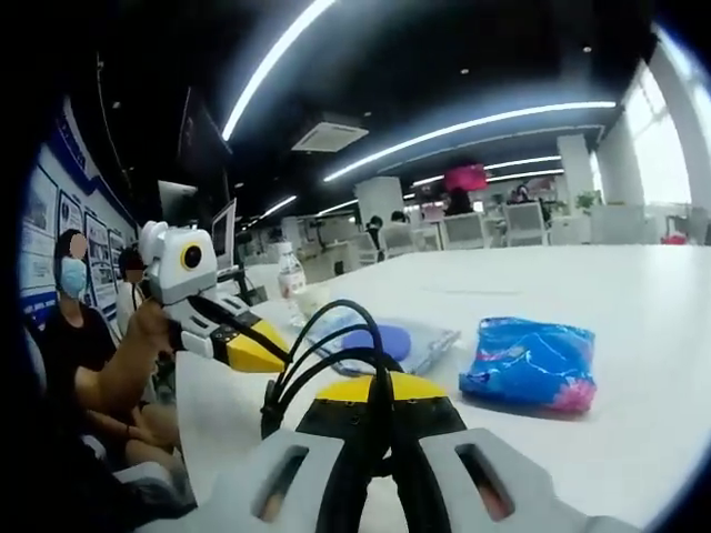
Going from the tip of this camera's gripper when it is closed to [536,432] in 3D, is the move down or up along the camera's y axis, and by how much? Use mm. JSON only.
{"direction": "down", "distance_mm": 76}

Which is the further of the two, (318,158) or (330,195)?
(330,195)

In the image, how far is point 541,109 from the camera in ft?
8.042

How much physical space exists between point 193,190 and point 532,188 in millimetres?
5447

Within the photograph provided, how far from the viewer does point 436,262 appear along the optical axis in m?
0.898

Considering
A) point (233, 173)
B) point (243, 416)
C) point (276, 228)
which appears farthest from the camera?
point (276, 228)

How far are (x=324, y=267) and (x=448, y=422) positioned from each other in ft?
15.736

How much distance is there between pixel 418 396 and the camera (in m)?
0.082

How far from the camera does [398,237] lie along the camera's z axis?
10.460 ft

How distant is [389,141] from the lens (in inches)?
150.20

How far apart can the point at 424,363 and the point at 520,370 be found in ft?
0.335

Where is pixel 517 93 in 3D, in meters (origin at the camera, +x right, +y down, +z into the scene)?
(2.009, -2.590, 2.270)

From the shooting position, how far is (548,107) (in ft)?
7.681

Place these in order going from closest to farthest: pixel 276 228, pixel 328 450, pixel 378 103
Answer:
pixel 328 450
pixel 378 103
pixel 276 228

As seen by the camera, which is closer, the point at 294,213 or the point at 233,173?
the point at 233,173

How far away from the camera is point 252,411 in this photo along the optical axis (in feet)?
0.682

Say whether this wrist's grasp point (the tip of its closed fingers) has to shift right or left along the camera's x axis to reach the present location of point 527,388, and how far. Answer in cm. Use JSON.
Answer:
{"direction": "right", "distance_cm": 11.3}

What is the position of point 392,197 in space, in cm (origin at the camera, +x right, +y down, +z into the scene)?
(27.4, -155.8, 483.7)

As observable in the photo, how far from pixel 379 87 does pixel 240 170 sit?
2982mm

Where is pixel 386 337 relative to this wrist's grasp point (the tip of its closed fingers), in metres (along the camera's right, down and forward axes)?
(-0.002, 0.039, 0.198)

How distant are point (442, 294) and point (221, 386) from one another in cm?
47.1

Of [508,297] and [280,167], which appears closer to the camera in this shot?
[508,297]

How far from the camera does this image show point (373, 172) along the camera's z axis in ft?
15.956

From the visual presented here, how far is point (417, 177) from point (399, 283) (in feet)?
15.363

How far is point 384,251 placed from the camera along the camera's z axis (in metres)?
3.258

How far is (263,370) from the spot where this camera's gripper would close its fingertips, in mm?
108

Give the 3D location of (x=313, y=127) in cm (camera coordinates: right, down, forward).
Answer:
(-89.9, -195.4, 269.1)
